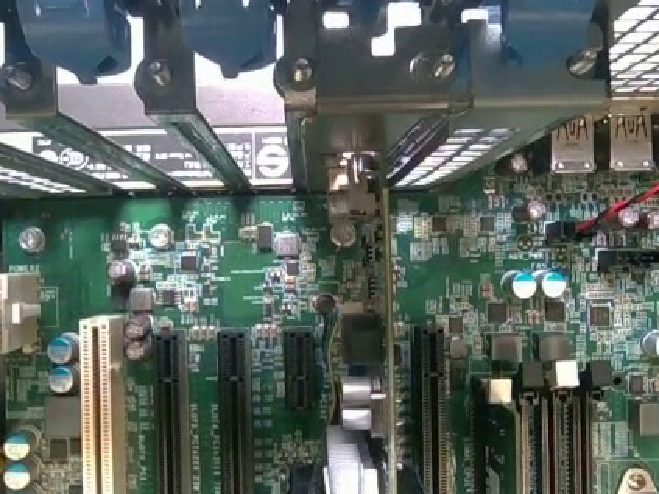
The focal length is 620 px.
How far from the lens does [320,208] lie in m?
0.199

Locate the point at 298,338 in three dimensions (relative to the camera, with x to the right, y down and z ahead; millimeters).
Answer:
(-10, 29, 191)

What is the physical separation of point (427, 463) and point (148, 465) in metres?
0.089

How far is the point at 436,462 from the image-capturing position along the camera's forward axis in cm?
19.3

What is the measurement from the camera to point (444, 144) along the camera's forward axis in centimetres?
11.7

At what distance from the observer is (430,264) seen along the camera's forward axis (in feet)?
0.656

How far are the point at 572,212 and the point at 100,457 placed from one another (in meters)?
0.168

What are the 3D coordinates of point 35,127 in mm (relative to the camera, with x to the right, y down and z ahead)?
(-47, -19, 95)

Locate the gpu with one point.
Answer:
(355,387)

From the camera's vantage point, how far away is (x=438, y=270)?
0.656 feet

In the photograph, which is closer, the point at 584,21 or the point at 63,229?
the point at 584,21

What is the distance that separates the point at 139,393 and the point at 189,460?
27 millimetres

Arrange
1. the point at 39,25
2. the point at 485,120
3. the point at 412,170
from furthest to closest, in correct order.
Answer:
the point at 412,170
the point at 485,120
the point at 39,25

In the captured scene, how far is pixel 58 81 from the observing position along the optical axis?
8.9 centimetres

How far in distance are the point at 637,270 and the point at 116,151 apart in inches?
6.54

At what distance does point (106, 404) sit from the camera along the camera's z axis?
18.2 cm

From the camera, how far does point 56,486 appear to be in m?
0.191
